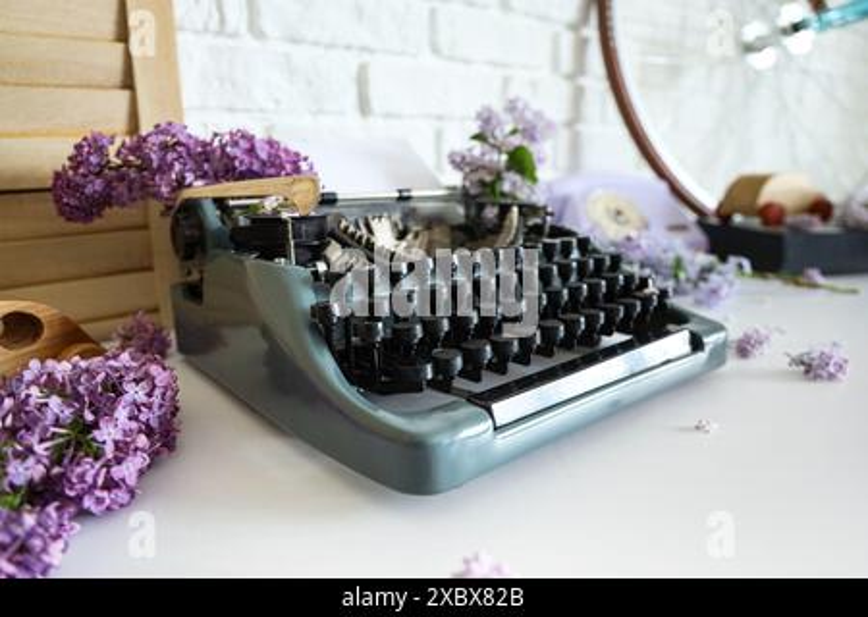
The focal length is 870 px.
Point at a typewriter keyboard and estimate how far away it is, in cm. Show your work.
Location: (496, 324)
Edges: (319, 328), (685, 332)
Span in pixels = √((685 - 319)² + (332 - 328)²) = 366 px
True span ≈ 21.8 cm
Depth = focal length × true span / span in pixels = 870 × 21.8 / 366 = 51.8 cm
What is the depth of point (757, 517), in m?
0.41
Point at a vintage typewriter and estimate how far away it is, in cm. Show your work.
Location: (423, 326)
Edges: (172, 292), (720, 361)
Span in pixels = √((720 - 172)² + (361 - 292)²) = 552 px
True span ≈ 32.7 cm
Depth = focal length × true span / span in pixels = 870 × 32.7 / 552 = 51.5 cm
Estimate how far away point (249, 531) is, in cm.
41.3
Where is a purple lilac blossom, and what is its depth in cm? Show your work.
Location: (162, 168)
Edges: (53, 184), (305, 157)
Span in pixels = √((305 - 53)² + (184 - 157)²) = 253 px
True span ≈ 17.4 cm
Depth = focal length × true span / span in pixels = 870 × 17.4 / 253 = 59.8 cm
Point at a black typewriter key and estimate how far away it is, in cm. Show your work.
Location: (367, 349)
Edges: (367, 319), (369, 386)
Span in pixels = √((369 - 367)² + (386 - 319)²) = 67 px
True span ≈ 3.7 cm
Depth = focal length × true span / span in pixels = 870 × 3.7 / 67 = 48.0 cm
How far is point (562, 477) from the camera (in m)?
0.46
